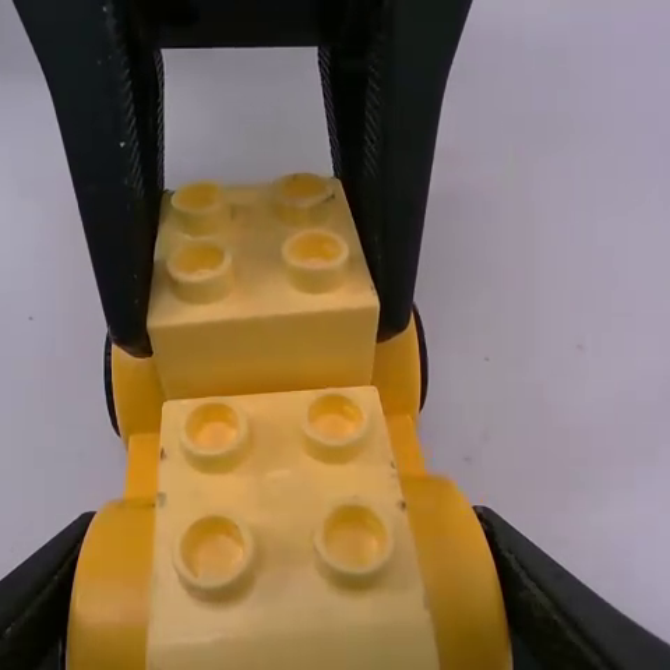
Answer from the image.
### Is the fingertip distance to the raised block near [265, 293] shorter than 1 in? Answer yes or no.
No.

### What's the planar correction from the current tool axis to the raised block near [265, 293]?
Left: 0.1 in and up: 1.7 in.

